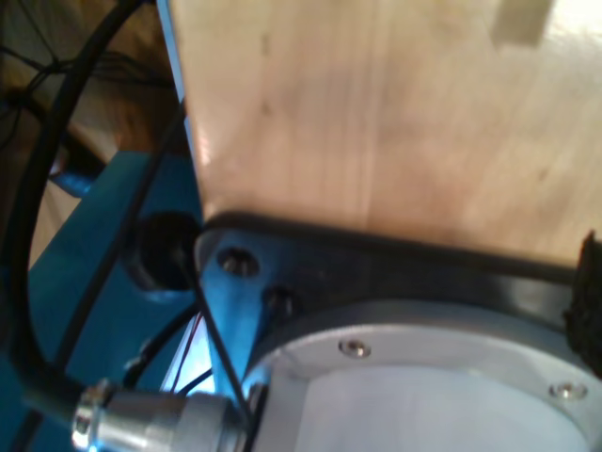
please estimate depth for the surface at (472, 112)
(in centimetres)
10.5 centimetres
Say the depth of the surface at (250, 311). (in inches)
6.2 inches
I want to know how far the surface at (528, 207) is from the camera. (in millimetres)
117 millimetres
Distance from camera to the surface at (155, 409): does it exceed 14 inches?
no
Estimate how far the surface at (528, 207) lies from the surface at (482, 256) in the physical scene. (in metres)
0.016 metres
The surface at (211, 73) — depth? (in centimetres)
11.3 centimetres
